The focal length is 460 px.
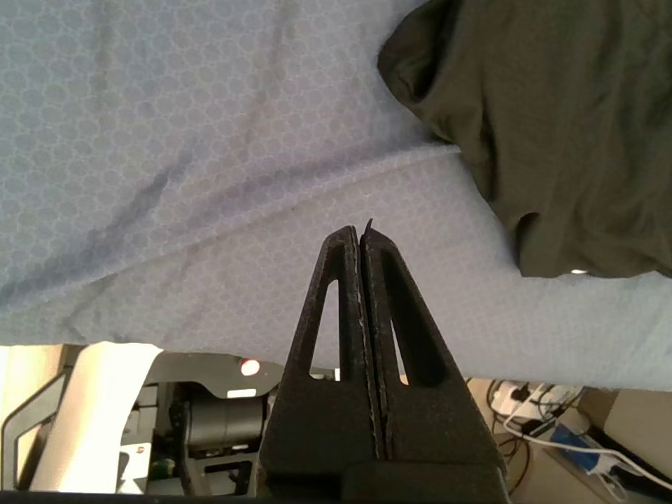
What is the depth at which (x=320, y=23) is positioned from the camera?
20.2 centimetres

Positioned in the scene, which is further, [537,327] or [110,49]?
[537,327]

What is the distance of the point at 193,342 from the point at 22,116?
14.7 centimetres

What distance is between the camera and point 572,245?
29.9 cm

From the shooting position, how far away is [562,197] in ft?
0.861

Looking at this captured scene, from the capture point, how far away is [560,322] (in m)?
0.364

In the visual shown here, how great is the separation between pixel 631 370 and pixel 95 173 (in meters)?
0.496

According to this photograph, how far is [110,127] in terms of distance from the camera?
18.0cm

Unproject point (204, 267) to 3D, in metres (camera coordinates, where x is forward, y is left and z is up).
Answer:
(0.227, 0.066, -0.008)

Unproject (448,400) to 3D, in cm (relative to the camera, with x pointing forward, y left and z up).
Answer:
(7.9, -1.9, -2.5)

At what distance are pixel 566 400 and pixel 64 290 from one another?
4.810ft

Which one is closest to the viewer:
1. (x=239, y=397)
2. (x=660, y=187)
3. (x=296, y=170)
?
(x=296, y=170)

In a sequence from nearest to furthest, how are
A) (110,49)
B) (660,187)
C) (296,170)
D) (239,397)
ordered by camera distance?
(110,49), (296,170), (660,187), (239,397)

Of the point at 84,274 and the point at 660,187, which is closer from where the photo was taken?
the point at 84,274

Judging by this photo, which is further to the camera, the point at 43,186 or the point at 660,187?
the point at 660,187

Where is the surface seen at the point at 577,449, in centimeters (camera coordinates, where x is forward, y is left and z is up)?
(127.0, -66.4, -54.5)

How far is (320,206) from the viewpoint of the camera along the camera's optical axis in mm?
233

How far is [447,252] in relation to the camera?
0.918 ft

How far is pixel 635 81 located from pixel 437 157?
123mm

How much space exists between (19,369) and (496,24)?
780 mm

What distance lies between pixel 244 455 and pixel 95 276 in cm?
62.5

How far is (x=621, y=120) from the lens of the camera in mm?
268

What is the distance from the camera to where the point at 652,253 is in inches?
12.82
